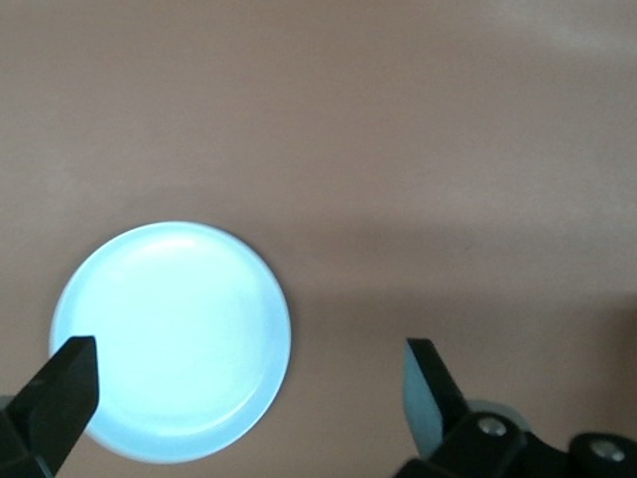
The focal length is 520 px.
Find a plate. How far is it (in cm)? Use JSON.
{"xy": [181, 306], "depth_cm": 42.3}
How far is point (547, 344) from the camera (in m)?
0.45
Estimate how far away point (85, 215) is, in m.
0.43
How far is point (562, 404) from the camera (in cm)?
44.3
